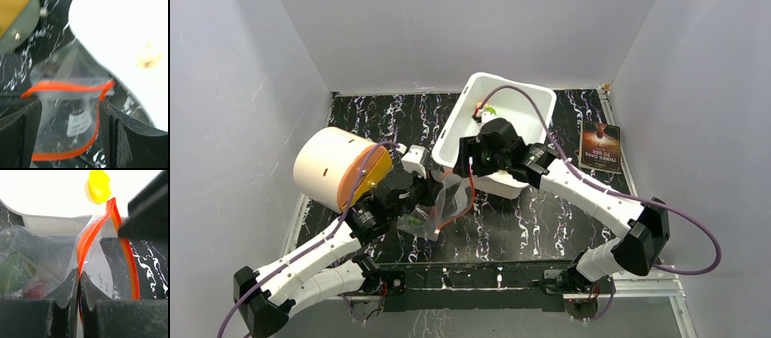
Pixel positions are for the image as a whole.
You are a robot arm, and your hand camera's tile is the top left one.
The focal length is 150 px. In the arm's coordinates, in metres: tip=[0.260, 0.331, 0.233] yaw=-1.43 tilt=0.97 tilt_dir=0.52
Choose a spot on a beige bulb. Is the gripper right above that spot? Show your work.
Beige bulb: pixel (148, 57)
Where the gripper would land: (118, 92)
Gap right in the picture ≈ 0.065 m
Gap up in the picture ≈ 0.066 m
Picture right, in the arm's axes = (cos(yaw), sin(yaw)) = (cos(-1.43), sin(-1.43)) = (0.140, -0.990)
Picture up, in the arm's axes = (-sin(yaw), cos(yaw)) = (0.990, 0.140)
Move = gap right * picture right + gap up * picture up = 0.065 * (0.140, -0.990) + 0.066 * (0.990, 0.140) = (0.074, -0.055) m
Goal = tip + move = (0.260, 0.331) + (0.074, -0.055) = (0.334, 0.276) m
Distance to move = sqrt(0.074^2 + (-0.055)^2) = 0.092 m
Lined up (within 0.02 m)? 0.092 >= 0.02, so no
